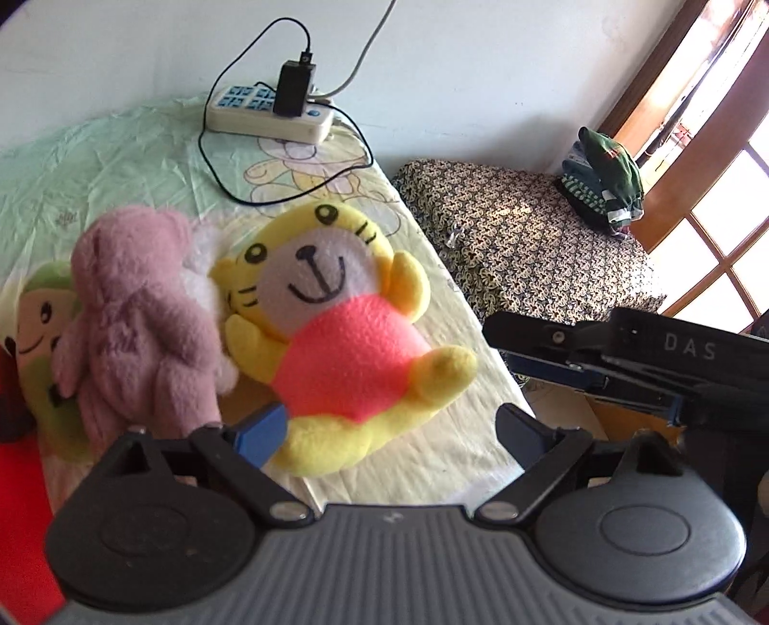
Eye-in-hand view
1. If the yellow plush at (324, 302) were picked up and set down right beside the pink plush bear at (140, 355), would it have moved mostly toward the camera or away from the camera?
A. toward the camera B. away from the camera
A. toward the camera
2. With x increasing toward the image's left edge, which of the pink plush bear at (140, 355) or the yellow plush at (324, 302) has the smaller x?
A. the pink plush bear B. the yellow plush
B. the yellow plush
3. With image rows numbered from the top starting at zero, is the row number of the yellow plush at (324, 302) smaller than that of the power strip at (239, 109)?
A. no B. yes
A. no
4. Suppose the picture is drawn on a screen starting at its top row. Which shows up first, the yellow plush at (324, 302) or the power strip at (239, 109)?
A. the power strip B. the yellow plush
A. the power strip
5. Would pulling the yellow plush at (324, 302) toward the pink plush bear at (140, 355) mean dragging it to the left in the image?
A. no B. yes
B. yes
